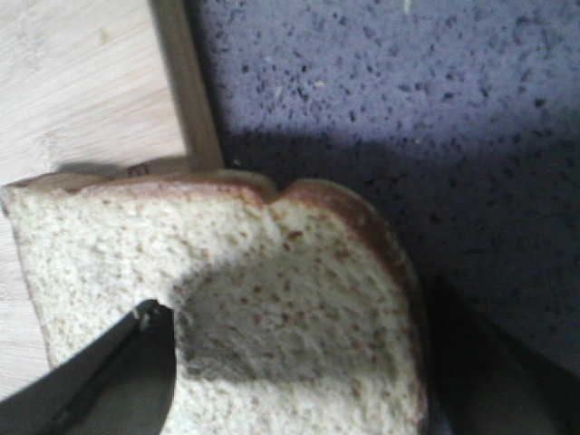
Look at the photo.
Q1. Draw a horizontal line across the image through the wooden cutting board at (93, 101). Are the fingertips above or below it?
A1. Below

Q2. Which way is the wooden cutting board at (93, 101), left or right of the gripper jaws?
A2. Left

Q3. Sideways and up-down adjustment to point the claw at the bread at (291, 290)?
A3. 0.002 m to the left, 0.012 m up

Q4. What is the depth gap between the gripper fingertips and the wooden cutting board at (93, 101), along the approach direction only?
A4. 0.061 m

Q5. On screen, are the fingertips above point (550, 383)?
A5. Yes

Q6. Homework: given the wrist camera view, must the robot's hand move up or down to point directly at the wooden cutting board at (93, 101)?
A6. Up

